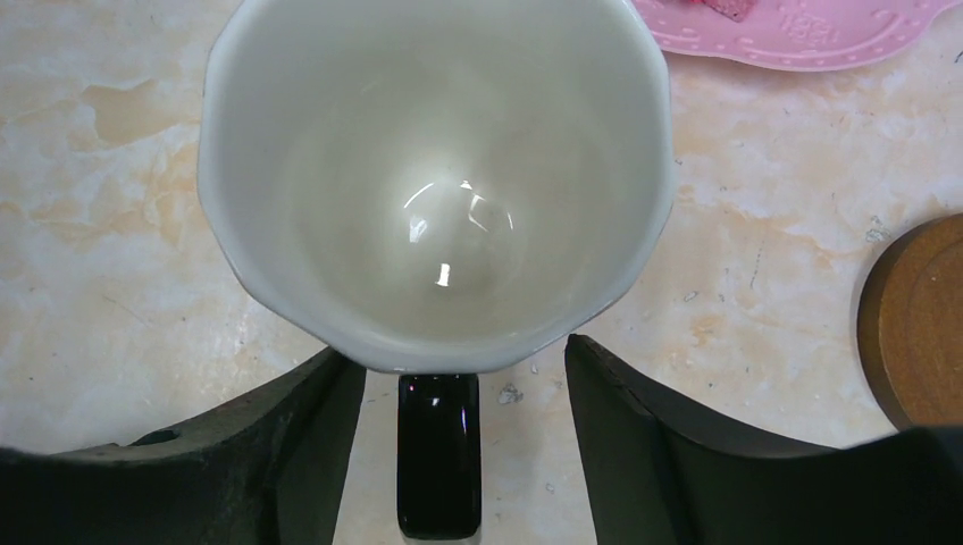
Q: Pulling the brown round saucer near x=911, y=301 to centre it in the picture: is the trailing edge its right or left side?
A: right
Q: Could the gripper sweep through the whole right half of the photo and hit the part of the brown round saucer near x=911, y=301?
A: yes
